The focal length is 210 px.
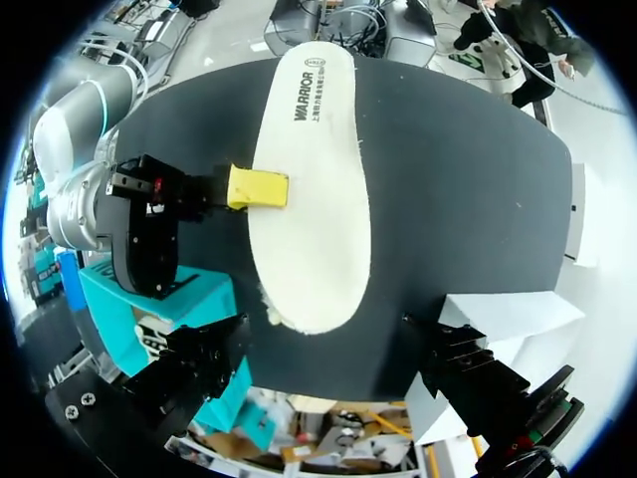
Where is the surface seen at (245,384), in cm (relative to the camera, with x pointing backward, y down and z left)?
(-36.1, 30.5, 17.2)

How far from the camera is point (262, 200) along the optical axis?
0.407 ft

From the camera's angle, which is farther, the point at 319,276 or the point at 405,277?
the point at 405,277

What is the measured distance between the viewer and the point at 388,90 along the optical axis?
245 mm

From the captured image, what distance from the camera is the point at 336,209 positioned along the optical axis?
0.449 feet

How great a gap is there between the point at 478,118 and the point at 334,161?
1.052ft

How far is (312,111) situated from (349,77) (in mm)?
46

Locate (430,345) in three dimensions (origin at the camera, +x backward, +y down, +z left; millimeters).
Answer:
(-71, 41, -43)

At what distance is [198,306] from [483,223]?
1.493ft

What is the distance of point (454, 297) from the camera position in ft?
1.001

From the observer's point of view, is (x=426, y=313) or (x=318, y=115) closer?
(x=318, y=115)

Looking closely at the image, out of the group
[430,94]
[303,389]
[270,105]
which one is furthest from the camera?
[303,389]

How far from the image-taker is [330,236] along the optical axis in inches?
5.44

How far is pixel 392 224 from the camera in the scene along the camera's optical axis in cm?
29.4

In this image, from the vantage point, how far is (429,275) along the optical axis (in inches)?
12.15

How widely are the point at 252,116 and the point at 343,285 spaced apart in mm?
287

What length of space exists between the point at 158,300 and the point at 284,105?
28.0cm

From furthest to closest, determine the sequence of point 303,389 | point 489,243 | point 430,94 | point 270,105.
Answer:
point 303,389 > point 489,243 > point 430,94 > point 270,105

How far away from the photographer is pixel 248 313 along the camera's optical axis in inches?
13.62

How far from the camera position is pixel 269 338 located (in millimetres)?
356

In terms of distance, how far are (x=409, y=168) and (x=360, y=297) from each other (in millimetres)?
218

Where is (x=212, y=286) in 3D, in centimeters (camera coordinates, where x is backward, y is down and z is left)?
(-28.9, 6.4, 17.4)
